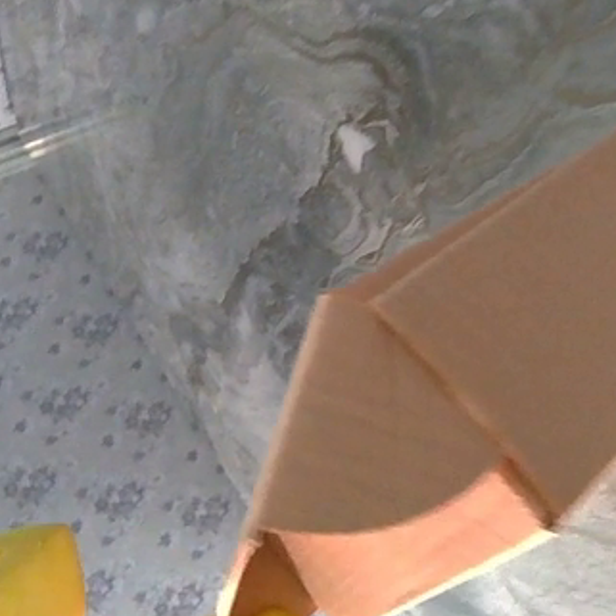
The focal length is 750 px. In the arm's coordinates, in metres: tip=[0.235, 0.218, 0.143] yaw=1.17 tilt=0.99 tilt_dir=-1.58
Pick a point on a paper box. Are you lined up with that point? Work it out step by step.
Paper box: at (474, 379)
Where the gripper would land if lowered vertically: (514, 444)
Gap right in the picture ≈ -0.010 m
Gap up in the picture ≈ 0.004 m
Picture right, in the arm's axes = (cos(yaw), sin(yaw)) = (cos(1.17), sin(1.17)) = (0.390, 0.921)
Picture up, in the arm's axes = (-sin(yaw), cos(yaw)) = (-0.921, 0.390)
Move = gap right · picture right + gap up · picture up = -0.010 · (0.390, 0.921) + 0.004 · (-0.921, 0.390) = (-0.008, -0.008) m
Goal = tip + move = (0.235, 0.218) + (-0.008, -0.008) = (0.227, 0.210) m
Length of the move = √((-0.008)² + (-0.008)²) = 0.011 m
Lined up (within 0.02 m)? 0.011 < 0.02, so yes
